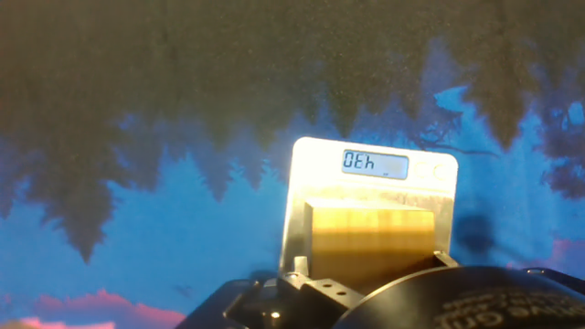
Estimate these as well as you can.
What depth does the camera see the scale at (311, 174) at?
[A] 5.2 inches
[B] 20.4 inches
[C] 10.3 inches
[D] 40.3 inches
[C] 10.3 inches
How far back from the lens is point (189, 150)?
[A] 6.3 inches
[B] 29.2 inches
[C] 17.5 inches
[D] 10.5 inches
[D] 10.5 inches
Compute the depth of point (209, 100) in camera coordinates.
[A] 5.0 inches
[B] 10.5 inches
[B] 10.5 inches
how far is it the scale at (311, 174) to point (411, 155)
[A] 2.6 inches
[B] 4.2 inches
[A] 2.6 inches
How far is point (334, 17) away from point (428, 123)?
[A] 8.5 inches
[B] 2.5 inches
[C] 5.6 inches
[D] 3.7 inches
[D] 3.7 inches
What is the true 3D distance from point (189, 150) to point (201, 127)?
[A] 1.4 inches
[B] 0.7 inches
[B] 0.7 inches
